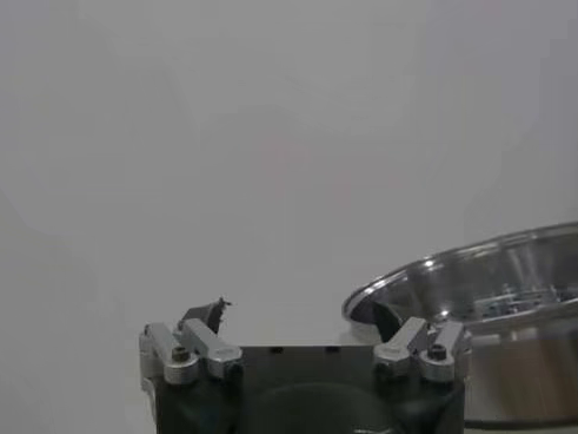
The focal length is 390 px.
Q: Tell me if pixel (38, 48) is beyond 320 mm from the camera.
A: Yes.
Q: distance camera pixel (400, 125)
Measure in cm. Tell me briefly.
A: From the lens, pixel (400, 125) is about 75.5 cm away.
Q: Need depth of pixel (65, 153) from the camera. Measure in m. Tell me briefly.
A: From the lens, pixel (65, 153) is about 0.629 m away.
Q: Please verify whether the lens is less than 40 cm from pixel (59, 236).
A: No.
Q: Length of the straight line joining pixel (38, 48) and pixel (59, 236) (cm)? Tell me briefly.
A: The straight-line distance between pixel (38, 48) and pixel (59, 236) is 30.9 cm.
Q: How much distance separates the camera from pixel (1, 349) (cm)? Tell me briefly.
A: The estimated depth of pixel (1, 349) from the camera is 60.9 cm.
